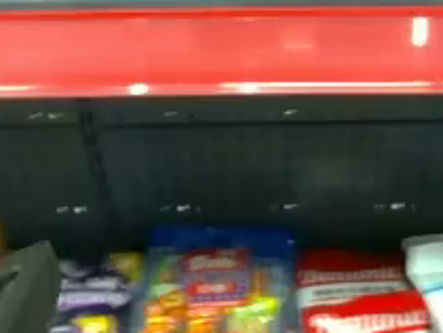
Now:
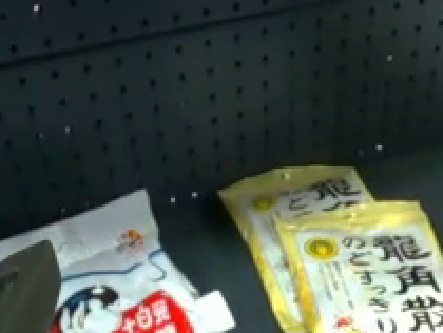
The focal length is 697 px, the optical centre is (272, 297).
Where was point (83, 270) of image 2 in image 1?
out of view
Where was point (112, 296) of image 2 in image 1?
out of view
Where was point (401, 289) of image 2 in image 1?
out of view
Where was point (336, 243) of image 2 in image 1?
out of view
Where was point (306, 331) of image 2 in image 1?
out of view
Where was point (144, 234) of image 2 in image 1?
out of view
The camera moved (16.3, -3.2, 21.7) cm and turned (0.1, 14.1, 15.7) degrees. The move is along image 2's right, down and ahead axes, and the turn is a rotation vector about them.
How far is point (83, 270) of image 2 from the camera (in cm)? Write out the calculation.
Match in image 1: out of view, so can't triangulate
Depth: about 51.1 cm
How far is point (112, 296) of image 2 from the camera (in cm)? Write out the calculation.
Match in image 1: out of view, so can't triangulate
Depth: about 49.7 cm
